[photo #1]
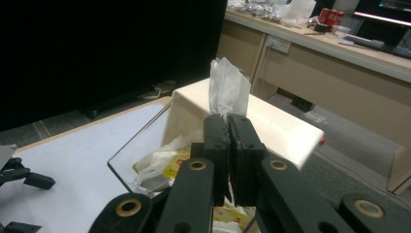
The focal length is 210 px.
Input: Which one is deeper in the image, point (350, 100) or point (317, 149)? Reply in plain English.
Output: Probably point (317, 149).
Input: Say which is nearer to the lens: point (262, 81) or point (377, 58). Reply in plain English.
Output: Should be point (377, 58).
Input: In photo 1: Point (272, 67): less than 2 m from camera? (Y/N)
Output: Y
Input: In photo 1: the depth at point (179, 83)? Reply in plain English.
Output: Depth: 1.70 m.
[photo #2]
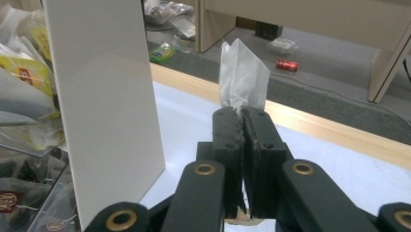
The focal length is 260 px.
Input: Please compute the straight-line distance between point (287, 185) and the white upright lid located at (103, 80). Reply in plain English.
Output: Around 0.15 m.
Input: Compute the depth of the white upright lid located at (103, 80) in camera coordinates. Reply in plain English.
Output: Somewhere near 0.18 m.
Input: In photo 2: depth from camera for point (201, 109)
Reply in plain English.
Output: I'd say 0.40 m.
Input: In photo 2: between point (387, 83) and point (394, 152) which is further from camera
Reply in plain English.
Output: point (387, 83)
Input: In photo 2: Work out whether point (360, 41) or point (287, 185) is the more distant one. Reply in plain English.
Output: It would be point (360, 41).
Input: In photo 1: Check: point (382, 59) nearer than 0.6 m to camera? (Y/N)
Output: N
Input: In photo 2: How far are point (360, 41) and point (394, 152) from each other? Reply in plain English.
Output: 1.16 m or so.
